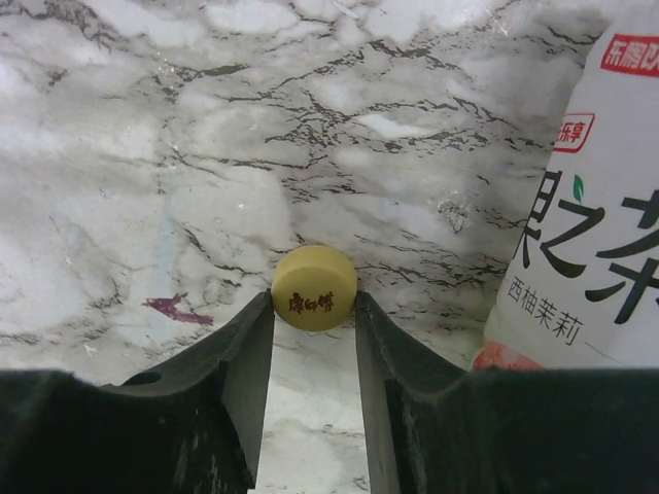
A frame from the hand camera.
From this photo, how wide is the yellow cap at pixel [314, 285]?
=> Around 2.9 centimeters, I'd say.
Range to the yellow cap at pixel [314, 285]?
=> Estimated at 13.7 centimeters.
